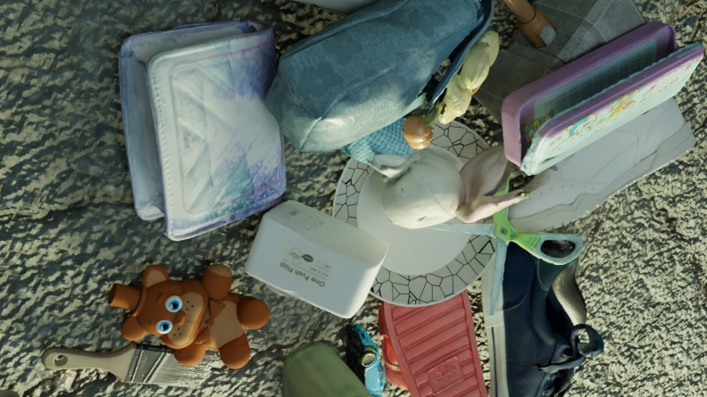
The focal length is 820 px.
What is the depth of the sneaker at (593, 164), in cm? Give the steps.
Opposite edges: (512, 222), (687, 123)
Real size parallel to the image plane ≈ 21.6 cm
Size in pixels = sqrt((687 - 512)^2 + (222 - 123)^2) = 201 px
Distance = focal length * real size / size in pixels = 820 * 21.6 / 201 = 88.1 cm
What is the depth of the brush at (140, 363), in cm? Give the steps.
Opposite edges: (41, 354), (211, 370)
Real size parallel to the image plane ≈ 15.0 cm
Size in pixels = sqrt((211 - 41)^2 + (370 - 354)^2) = 171 px
Distance = focal length * real size / size in pixels = 820 * 15.0 / 171 = 71.9 cm
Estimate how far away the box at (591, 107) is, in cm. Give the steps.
Opposite edges: (504, 153), (700, 43)
Real size parallel to the image plane ≈ 20.8 cm
Size in pixels = sqrt((700 - 504)^2 + (153 - 43)^2) = 225 px
Distance = focal length * real size / size in pixels = 820 * 20.8 / 225 = 75.8 cm
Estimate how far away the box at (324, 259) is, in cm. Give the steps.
Opposite edges: (256, 233), (372, 284)
Real size parallel to the image plane ≈ 11.2 cm
Size in pixels = sqrt((372 - 256)^2 + (284 - 233)^2) = 127 px
Distance = focal length * real size / size in pixels = 820 * 11.2 / 127 = 72.3 cm
